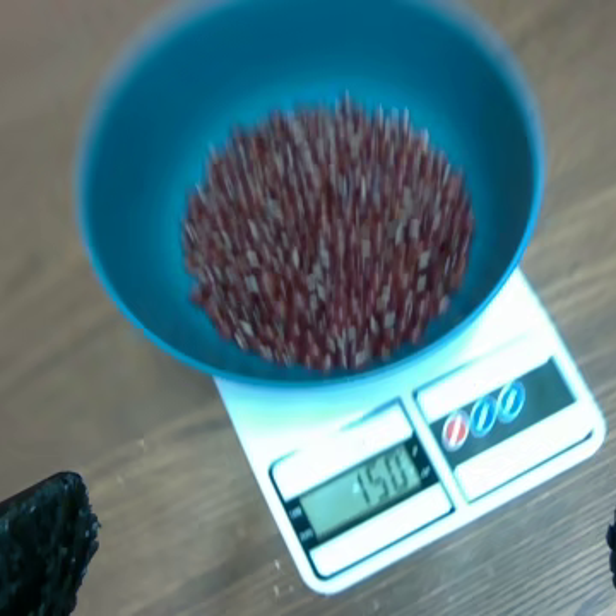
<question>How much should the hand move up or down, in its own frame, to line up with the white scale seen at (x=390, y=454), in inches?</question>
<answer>4in down.</answer>
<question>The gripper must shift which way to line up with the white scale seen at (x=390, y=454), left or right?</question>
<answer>Right.</answer>
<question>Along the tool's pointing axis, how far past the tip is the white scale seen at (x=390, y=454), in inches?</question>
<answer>5in.</answer>
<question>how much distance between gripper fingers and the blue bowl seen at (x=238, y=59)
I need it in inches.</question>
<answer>8in.</answer>
